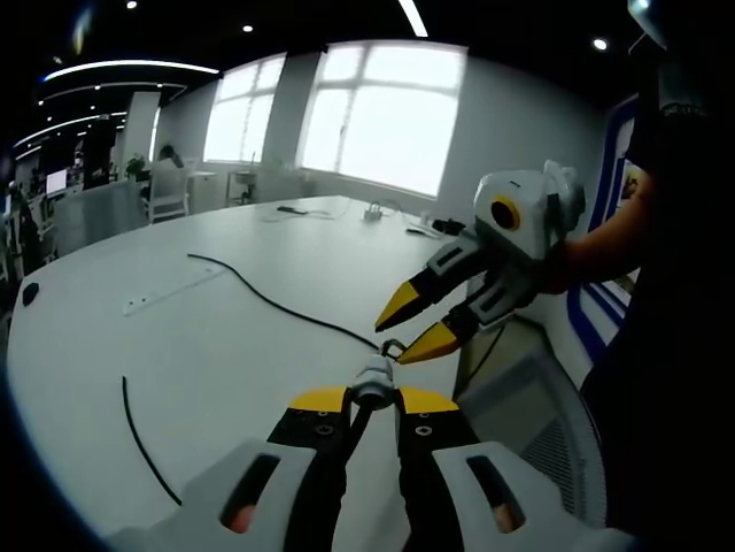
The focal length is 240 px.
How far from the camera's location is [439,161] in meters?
2.210

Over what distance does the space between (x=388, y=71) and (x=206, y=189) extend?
291.9 centimetres

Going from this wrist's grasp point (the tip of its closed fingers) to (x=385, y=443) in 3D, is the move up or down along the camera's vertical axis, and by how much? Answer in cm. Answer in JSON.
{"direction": "down", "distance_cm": 14.9}

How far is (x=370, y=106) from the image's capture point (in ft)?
7.490

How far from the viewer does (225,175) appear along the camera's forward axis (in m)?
2.983

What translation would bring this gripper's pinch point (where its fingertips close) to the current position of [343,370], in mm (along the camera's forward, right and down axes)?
(247, -47, 86)

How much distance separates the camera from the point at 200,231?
2.448 feet

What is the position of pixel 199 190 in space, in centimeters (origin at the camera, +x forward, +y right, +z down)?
(268.6, -247.7, -127.5)

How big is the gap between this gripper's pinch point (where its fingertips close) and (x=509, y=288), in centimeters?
13.3

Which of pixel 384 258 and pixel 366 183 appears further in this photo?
pixel 366 183

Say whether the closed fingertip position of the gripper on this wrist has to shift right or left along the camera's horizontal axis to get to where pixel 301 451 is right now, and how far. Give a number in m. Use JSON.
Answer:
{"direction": "left", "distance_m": 0.025}

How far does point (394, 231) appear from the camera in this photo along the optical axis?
50.99 inches

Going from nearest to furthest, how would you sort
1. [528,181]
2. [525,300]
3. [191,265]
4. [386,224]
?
[528,181], [525,300], [191,265], [386,224]

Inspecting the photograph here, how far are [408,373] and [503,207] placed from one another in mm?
314

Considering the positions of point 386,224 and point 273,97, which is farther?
point 273,97

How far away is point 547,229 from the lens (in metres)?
0.137

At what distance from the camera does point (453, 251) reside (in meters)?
0.215

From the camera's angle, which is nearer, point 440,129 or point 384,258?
point 384,258

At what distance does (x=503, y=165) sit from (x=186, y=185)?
3469 millimetres

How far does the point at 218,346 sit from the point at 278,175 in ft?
5.402

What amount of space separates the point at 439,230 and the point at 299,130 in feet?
7.764

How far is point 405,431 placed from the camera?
72 millimetres

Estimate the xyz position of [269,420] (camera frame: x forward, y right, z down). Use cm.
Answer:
(24.9, -12.8, 17.7)

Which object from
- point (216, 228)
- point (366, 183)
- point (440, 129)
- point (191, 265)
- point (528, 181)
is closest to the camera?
point (528, 181)

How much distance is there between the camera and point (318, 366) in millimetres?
359

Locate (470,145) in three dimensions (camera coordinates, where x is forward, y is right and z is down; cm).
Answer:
(198.5, 96.6, -130.7)

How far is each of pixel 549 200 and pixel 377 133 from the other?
107.26 inches
